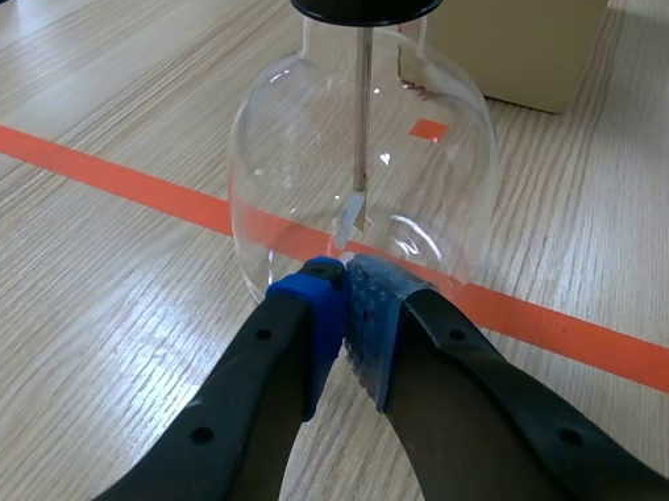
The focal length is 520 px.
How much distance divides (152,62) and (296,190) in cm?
25.5

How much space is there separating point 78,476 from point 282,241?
101 mm

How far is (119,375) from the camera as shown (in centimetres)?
18.5

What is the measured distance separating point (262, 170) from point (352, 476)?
100 millimetres

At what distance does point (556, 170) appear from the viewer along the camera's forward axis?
0.894ft

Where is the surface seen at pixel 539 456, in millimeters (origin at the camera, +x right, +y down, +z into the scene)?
(28, 29, 73)

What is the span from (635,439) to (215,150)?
227 millimetres

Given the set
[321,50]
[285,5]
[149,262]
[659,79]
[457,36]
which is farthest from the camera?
[285,5]

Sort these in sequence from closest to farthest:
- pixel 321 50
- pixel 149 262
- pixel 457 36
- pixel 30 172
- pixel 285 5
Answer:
pixel 321 50
pixel 149 262
pixel 30 172
pixel 457 36
pixel 285 5

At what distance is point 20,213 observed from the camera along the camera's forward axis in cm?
24.3

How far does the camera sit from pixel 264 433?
0.08 metres

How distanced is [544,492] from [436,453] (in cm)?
3.4

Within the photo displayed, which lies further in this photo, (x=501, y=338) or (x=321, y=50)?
(x=501, y=338)

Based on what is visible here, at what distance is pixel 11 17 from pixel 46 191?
0.24 metres

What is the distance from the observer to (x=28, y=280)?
8.44 inches

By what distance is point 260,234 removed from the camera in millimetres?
165

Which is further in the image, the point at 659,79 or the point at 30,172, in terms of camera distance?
the point at 659,79

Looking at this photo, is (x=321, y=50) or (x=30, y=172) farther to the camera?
(x=30, y=172)

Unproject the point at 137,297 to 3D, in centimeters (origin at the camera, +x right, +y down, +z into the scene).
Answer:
(-8.2, 2.0, 20.9)

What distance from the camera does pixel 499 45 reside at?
0.29m

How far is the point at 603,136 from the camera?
294 millimetres

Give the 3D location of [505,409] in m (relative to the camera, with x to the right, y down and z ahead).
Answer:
(0.027, 0.025, 0.082)

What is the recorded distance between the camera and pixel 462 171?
161 millimetres
